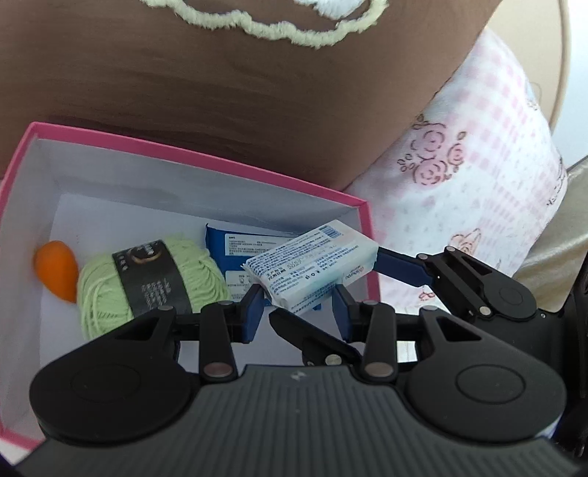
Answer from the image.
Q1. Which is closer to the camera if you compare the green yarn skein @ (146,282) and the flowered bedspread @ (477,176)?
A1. green yarn skein

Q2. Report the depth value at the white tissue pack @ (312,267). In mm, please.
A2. 161

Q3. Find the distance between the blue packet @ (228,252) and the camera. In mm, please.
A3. 250

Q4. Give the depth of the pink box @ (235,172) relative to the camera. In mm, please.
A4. 189

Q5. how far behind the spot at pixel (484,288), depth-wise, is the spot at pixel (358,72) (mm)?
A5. 28

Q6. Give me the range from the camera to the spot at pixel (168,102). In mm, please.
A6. 150

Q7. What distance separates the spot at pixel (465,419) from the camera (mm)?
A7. 38

